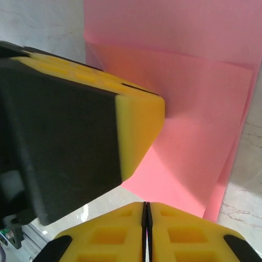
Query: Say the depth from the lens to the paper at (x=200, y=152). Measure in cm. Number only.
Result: 10.5
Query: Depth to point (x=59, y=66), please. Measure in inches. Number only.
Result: 3.3
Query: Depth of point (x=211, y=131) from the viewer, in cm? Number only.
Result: 9.8
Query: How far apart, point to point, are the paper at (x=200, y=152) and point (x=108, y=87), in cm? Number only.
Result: 5.7
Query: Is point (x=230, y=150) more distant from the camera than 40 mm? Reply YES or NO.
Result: YES
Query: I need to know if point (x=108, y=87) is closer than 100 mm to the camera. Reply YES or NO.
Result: YES
